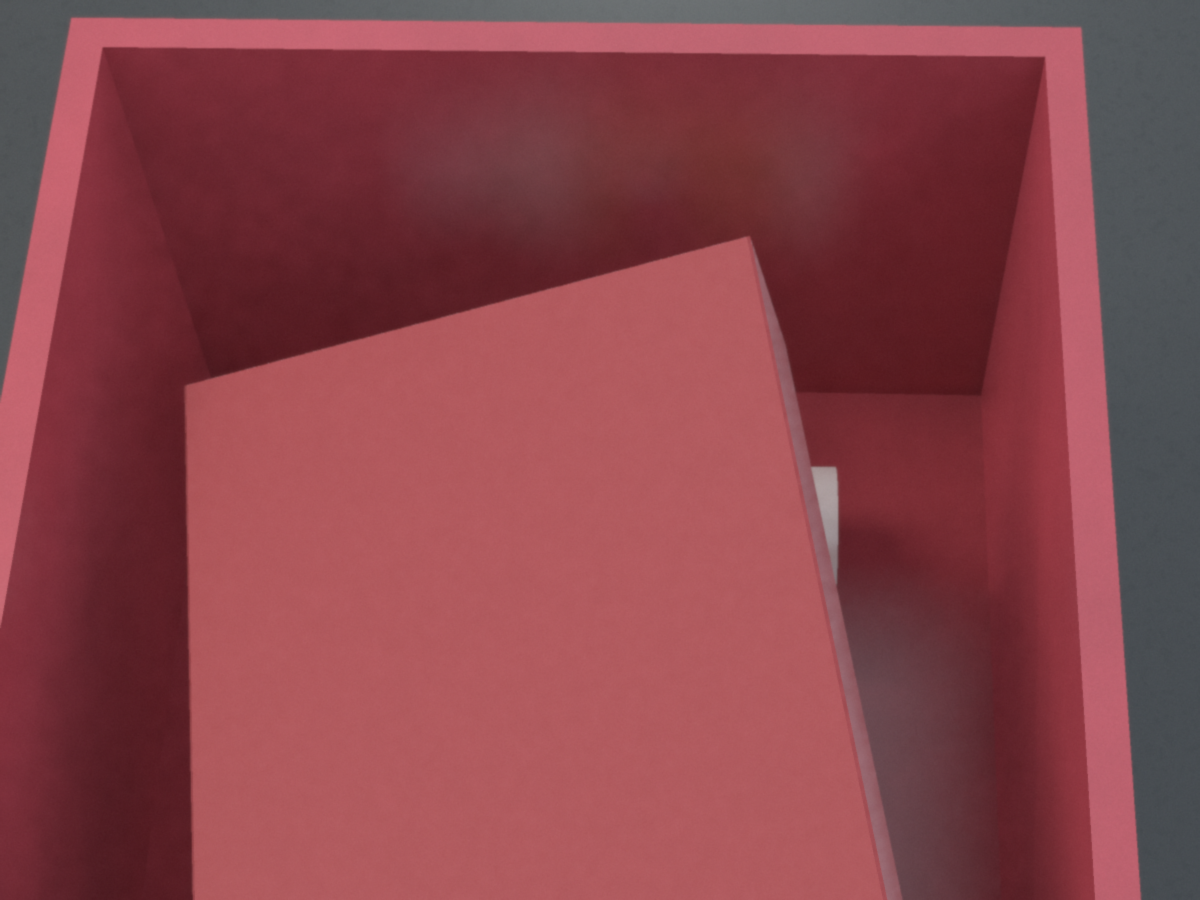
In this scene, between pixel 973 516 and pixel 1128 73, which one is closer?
pixel 973 516

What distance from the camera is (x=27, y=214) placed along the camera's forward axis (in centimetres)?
82.8

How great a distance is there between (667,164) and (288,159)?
10.4 cm

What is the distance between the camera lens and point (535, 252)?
2.358ft

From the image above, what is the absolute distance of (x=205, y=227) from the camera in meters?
0.714

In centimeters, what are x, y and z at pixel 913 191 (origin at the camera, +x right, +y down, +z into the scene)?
(8.6, -7.1, 68.5)

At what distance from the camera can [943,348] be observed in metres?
0.755

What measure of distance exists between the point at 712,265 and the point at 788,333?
0.469 feet

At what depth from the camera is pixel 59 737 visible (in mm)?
615

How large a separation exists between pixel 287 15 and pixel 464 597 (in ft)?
1.165

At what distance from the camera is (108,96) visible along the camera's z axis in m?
0.652

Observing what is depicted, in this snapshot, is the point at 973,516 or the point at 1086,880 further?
the point at 973,516

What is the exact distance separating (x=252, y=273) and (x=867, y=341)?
0.184 meters

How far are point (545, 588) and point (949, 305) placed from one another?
215 mm

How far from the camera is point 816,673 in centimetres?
53.7

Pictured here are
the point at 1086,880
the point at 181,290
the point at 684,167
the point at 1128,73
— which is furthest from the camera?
the point at 1128,73

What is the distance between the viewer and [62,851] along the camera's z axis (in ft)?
2.034

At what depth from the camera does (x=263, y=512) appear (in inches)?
23.72

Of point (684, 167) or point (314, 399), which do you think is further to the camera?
point (684, 167)

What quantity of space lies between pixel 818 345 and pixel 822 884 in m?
0.277

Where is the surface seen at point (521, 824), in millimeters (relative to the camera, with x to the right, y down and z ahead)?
(-17, 80, 534)

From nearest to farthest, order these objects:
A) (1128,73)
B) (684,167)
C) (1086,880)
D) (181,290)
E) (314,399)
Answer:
1. (1086,880)
2. (314,399)
3. (684,167)
4. (181,290)
5. (1128,73)

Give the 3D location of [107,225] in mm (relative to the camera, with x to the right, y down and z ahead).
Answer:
(-129, -59, 653)
